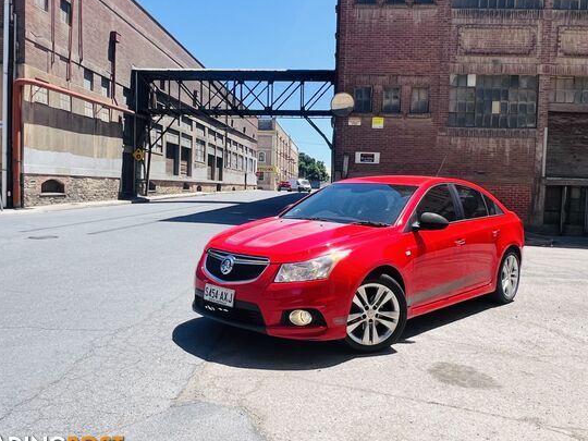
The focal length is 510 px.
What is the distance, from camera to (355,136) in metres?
19.7

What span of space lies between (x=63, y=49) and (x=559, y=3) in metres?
22.5

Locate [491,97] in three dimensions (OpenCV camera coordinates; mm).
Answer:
(7524, -4681, 18991)

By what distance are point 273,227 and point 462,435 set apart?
8.53 ft

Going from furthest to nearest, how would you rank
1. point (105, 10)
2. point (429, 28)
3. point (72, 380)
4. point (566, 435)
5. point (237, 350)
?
point (105, 10)
point (429, 28)
point (237, 350)
point (72, 380)
point (566, 435)

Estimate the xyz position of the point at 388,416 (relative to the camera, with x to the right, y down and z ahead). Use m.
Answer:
(0.61, 1.27, 3.29)

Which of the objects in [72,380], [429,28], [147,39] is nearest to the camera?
[72,380]

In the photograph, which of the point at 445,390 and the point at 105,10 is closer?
the point at 445,390

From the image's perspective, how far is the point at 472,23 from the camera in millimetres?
18765

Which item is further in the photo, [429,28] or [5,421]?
[429,28]

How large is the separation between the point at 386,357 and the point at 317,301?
87 cm

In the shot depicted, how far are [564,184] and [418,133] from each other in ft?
19.4

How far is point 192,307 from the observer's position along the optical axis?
208 inches

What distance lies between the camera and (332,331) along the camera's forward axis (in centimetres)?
416

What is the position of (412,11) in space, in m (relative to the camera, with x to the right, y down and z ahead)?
(4.50, -7.95, 19.04)

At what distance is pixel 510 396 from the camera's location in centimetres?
363

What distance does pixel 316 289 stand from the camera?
4.07 metres

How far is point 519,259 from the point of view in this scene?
6.85 meters

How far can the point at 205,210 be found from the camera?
76.4 feet

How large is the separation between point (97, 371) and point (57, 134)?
23689mm

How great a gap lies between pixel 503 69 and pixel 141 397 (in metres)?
19.0

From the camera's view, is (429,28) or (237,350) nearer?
(237,350)

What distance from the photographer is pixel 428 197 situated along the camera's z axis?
5386 millimetres
